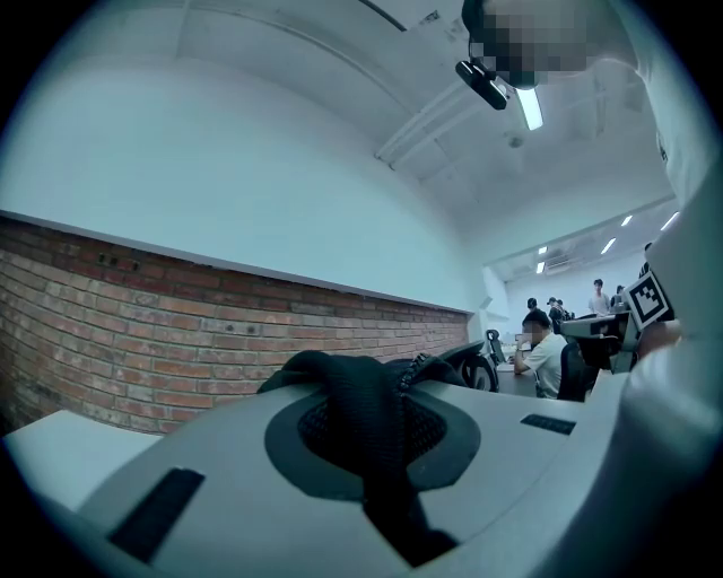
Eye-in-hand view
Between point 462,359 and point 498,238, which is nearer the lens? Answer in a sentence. Point 462,359 is the nearer one.
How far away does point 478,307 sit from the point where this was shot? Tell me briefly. 6.8 ft or so.
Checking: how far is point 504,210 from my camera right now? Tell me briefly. 6.4 ft or so.
